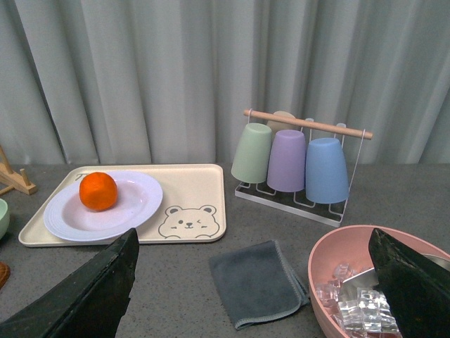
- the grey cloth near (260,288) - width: 12 centimeters
